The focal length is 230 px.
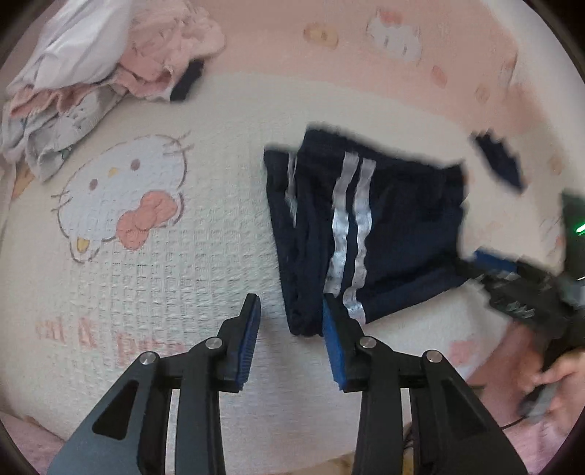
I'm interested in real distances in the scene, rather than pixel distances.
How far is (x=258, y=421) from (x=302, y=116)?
0.260 meters

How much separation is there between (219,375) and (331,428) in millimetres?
108

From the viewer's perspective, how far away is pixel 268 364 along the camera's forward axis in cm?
12.1

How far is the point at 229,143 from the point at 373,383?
187 mm

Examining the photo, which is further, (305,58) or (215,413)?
(305,58)

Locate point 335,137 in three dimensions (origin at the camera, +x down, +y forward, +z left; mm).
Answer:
(-71, 137, -31)

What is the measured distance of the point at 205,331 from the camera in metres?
0.120

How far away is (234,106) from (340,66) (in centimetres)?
21.9

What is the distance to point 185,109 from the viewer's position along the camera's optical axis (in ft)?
0.573

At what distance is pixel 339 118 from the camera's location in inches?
8.44

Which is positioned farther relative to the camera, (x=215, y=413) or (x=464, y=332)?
(x=464, y=332)

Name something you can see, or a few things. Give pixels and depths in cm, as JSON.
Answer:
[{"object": "navy shorts", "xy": [365, 227], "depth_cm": 13.3}, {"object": "cat-print bedspread", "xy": [164, 278], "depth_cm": 12.5}]

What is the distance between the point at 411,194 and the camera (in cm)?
14.4

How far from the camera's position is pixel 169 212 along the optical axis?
13.9 centimetres

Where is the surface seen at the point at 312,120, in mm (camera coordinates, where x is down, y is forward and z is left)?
(-125, 203, -24)

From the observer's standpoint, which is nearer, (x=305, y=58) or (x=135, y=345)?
(x=135, y=345)

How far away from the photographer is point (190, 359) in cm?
6.4

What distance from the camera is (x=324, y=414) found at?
0.115 meters
